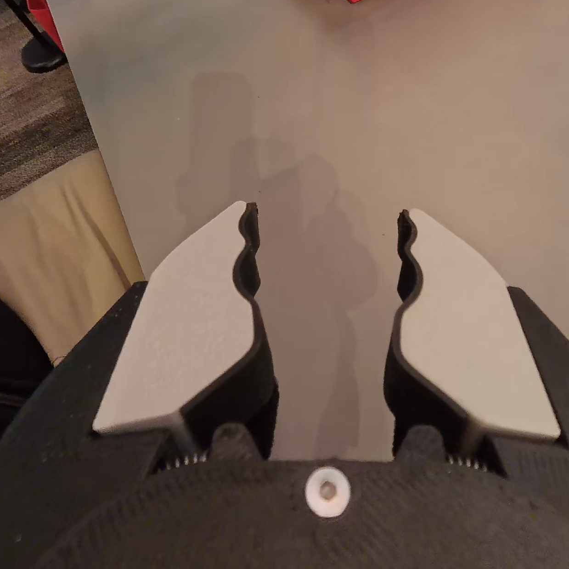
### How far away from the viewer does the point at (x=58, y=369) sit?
The camera sees the point at (x=58, y=369) at a depth of 3.0 in.

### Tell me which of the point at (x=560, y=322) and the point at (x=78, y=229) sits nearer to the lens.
Between the point at (x=560, y=322) and the point at (x=78, y=229), the one closer to the camera is the point at (x=560, y=322).

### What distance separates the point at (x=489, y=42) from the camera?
In camera coordinates, the point at (x=489, y=42) has a depth of 10.0 in.

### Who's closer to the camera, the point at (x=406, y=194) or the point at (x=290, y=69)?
In the depth comparison of the point at (x=406, y=194) and the point at (x=290, y=69), the closer one is the point at (x=406, y=194).

